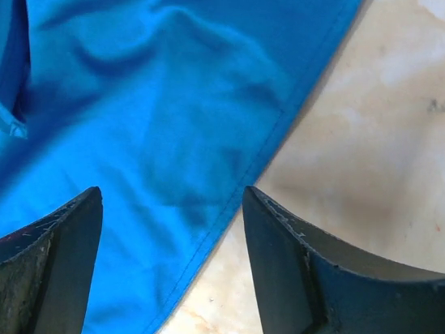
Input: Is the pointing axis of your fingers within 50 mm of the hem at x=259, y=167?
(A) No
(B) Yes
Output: B
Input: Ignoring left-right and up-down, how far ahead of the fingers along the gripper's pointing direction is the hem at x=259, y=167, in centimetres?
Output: 1.2 cm
